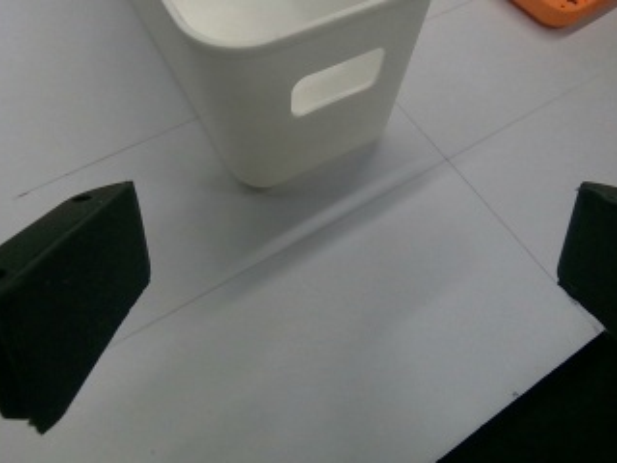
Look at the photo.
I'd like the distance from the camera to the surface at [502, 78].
24.5 cm

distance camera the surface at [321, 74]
24.1 cm

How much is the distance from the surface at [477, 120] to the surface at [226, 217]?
14.8 cm

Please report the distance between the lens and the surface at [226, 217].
20.5 cm

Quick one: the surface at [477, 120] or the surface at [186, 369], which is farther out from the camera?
The surface at [477, 120]

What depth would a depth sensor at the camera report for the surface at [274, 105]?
15.2 cm

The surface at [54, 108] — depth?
23.3 cm

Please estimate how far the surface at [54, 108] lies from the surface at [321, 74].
14.8 cm

